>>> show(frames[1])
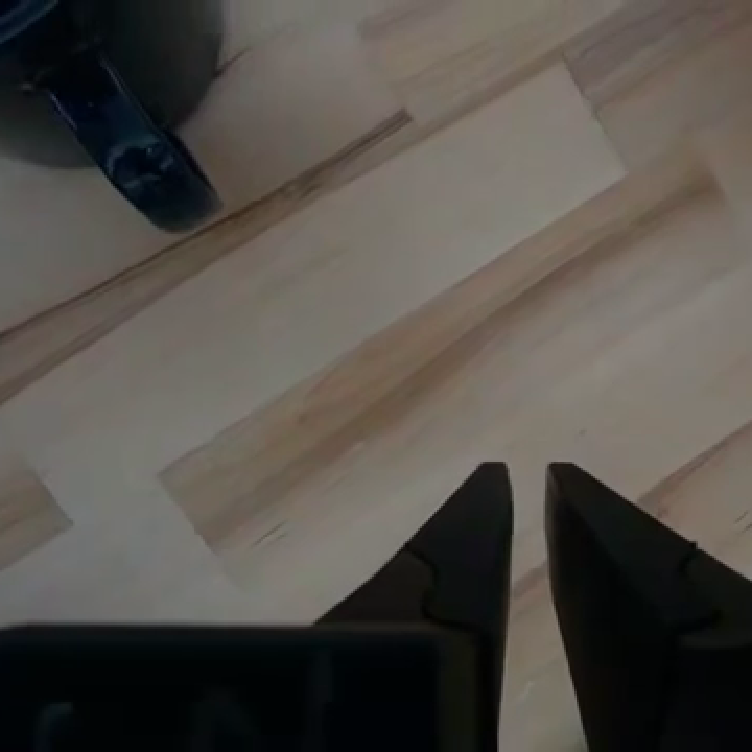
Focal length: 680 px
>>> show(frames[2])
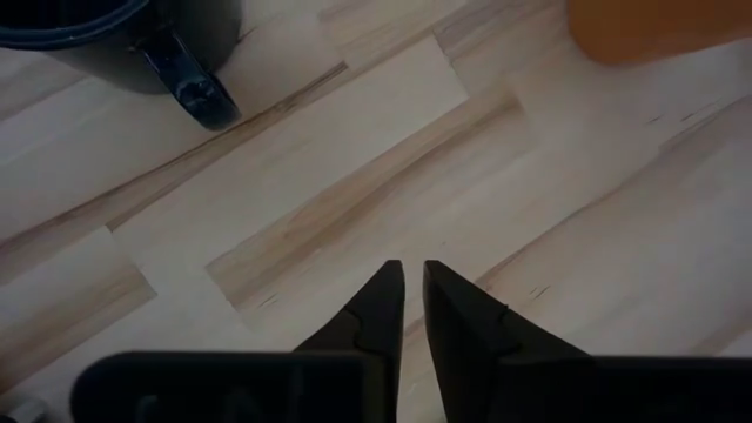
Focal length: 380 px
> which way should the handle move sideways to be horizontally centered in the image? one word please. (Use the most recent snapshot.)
right
